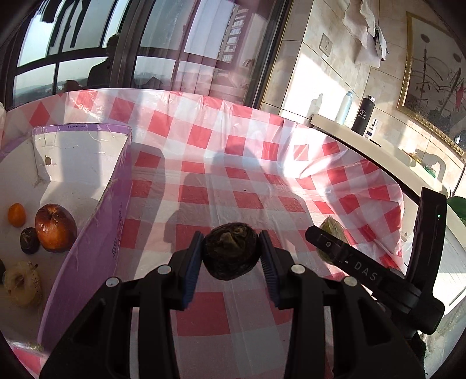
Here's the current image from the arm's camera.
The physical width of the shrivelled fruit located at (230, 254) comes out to 3.6 centimeters.
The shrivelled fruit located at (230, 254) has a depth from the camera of 9.8 centimeters.
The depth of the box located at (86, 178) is 26.2 centimeters.
